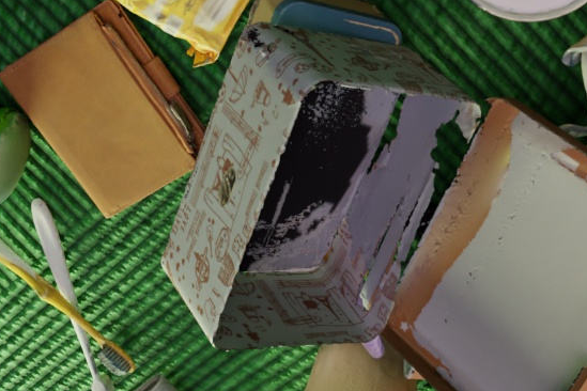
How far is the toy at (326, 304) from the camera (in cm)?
69.5
